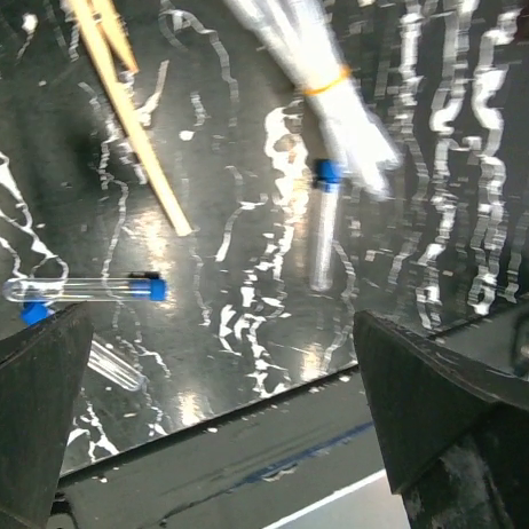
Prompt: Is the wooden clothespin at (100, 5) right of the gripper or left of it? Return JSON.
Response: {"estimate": "left"}

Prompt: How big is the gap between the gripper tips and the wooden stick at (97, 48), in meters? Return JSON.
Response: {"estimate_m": 0.143}

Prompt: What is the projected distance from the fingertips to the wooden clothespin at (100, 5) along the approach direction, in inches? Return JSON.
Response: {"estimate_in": 5.3}

